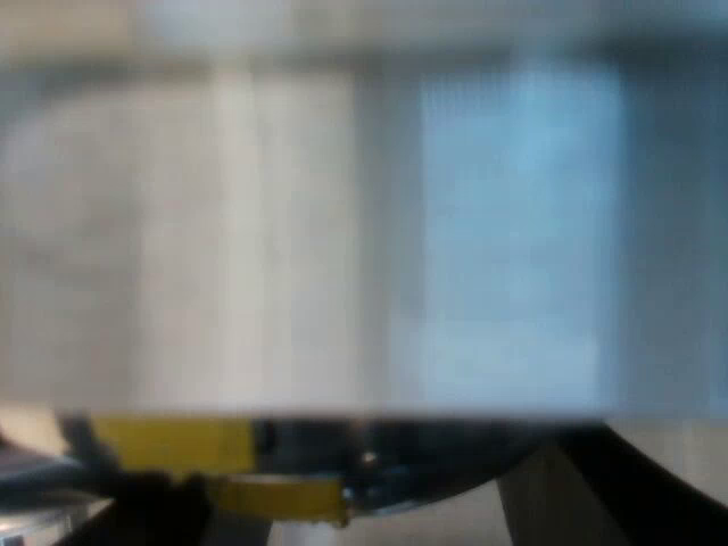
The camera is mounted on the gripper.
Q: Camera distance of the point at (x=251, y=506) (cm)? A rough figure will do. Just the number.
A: 11
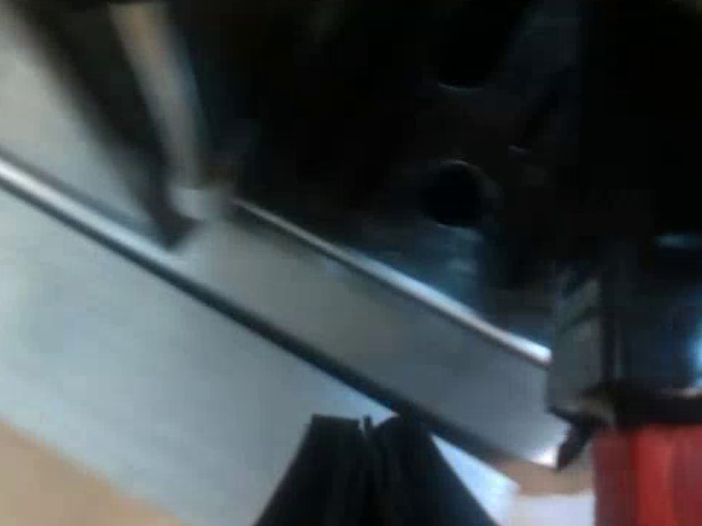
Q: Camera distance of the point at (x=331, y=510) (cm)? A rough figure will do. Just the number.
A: 9
